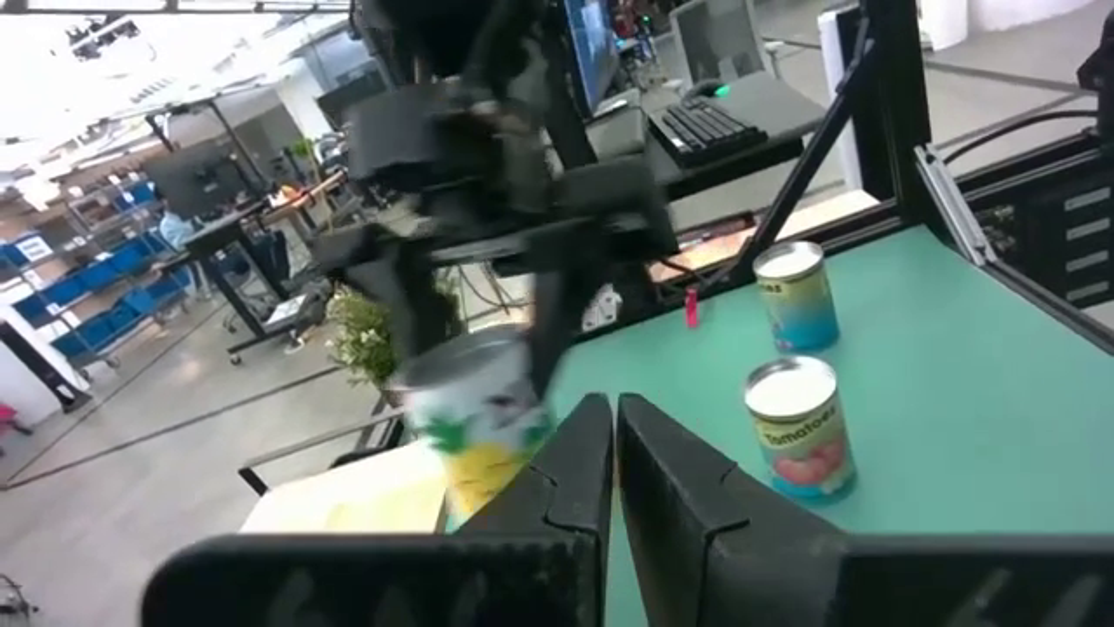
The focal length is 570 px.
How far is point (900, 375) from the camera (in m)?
0.515
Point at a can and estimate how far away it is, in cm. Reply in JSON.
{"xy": [791, 394], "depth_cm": 41.4}
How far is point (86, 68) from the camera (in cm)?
453.4
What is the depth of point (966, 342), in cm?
51.8
